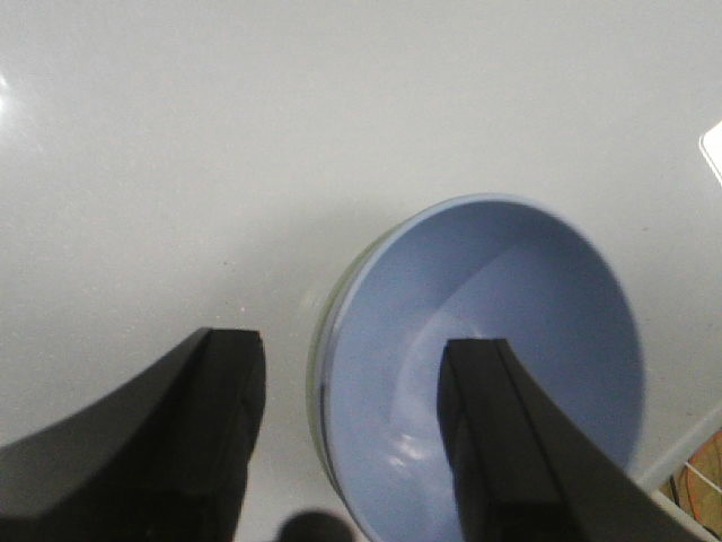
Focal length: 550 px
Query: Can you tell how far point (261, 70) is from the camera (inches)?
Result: I'd estimate 10.3 inches.
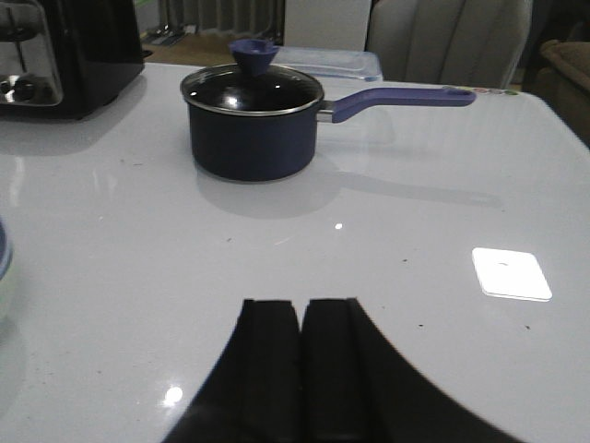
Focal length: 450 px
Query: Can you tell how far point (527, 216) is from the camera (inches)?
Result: I'd estimate 20.2 inches.
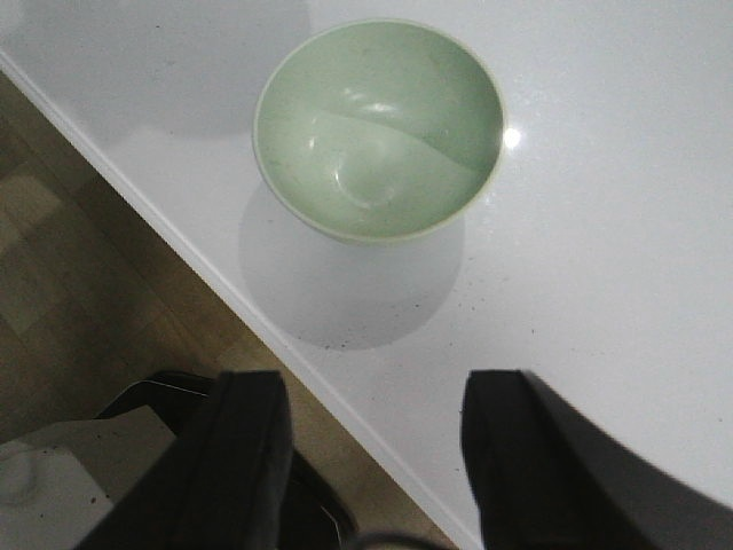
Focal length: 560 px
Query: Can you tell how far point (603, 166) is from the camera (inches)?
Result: I'd estimate 13.9 inches.
